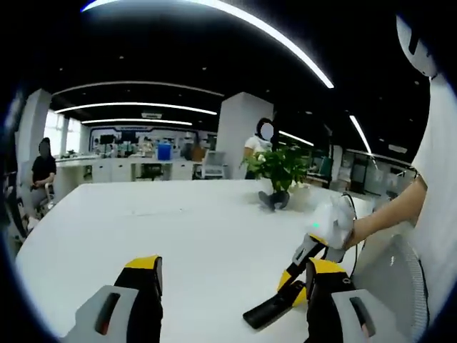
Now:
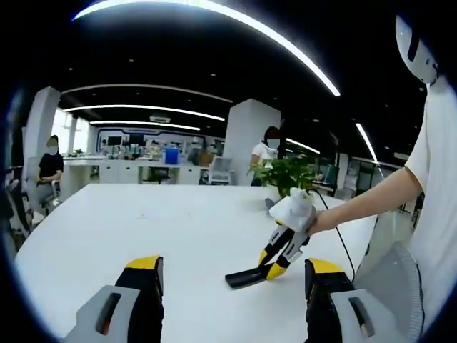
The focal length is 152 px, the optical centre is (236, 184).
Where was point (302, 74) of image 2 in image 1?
[295, 66]
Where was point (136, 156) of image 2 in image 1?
[128, 153]
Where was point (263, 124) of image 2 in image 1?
[256, 117]
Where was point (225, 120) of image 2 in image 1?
[217, 114]
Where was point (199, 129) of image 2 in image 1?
[191, 124]
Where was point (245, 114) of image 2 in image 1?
[238, 108]
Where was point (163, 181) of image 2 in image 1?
[157, 177]
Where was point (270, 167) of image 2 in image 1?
[263, 160]
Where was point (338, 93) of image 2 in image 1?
[332, 86]
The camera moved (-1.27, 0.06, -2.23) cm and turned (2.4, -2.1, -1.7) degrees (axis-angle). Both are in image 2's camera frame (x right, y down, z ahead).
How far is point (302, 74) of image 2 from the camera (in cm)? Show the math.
Same point in image 1: (295, 66)
Lens distortion: too large to triangulate
Depth by eye ≈ 192.9 cm
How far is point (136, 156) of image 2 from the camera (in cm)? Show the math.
Same point in image 1: (128, 153)
Lens distortion: too large to triangulate
Depth by eye ≈ 383.1 cm
